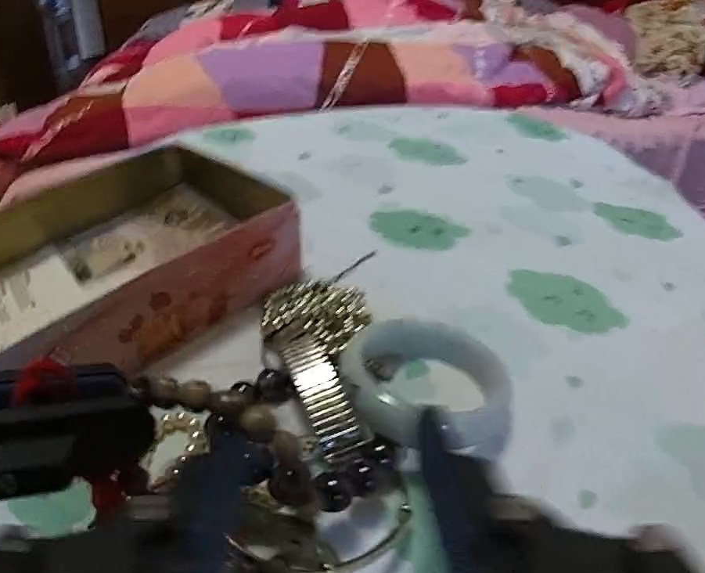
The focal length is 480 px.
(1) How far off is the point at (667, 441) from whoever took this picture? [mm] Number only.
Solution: 170
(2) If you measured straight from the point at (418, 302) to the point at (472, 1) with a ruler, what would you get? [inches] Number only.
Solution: 58.3
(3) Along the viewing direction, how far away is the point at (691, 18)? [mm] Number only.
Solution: 1082
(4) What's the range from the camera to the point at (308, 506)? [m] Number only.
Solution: 0.140
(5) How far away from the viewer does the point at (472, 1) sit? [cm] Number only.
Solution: 133.8
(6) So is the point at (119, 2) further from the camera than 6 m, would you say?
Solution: No
